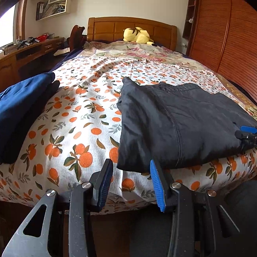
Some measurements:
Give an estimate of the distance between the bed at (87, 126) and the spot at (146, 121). roughly 0.119 m
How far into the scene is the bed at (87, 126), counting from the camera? roughly 0.237 m
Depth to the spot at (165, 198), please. roughly 0.063 m
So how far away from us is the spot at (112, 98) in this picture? roughly 0.360 m
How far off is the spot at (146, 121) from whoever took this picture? roughly 0.212 m
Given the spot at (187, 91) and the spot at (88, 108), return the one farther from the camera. the spot at (187, 91)
